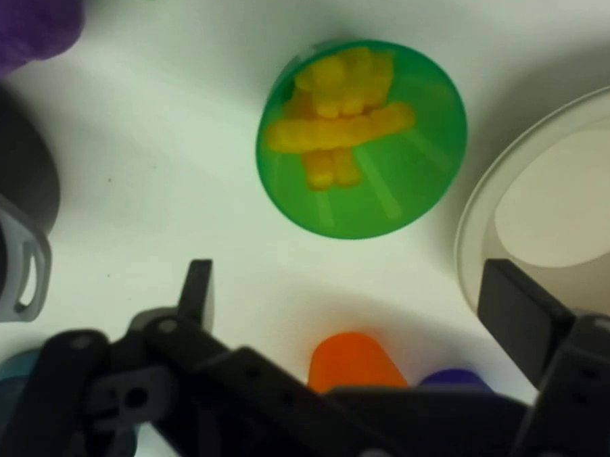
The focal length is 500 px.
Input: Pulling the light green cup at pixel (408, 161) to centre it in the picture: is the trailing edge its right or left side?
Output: right
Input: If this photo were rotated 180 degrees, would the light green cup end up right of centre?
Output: no
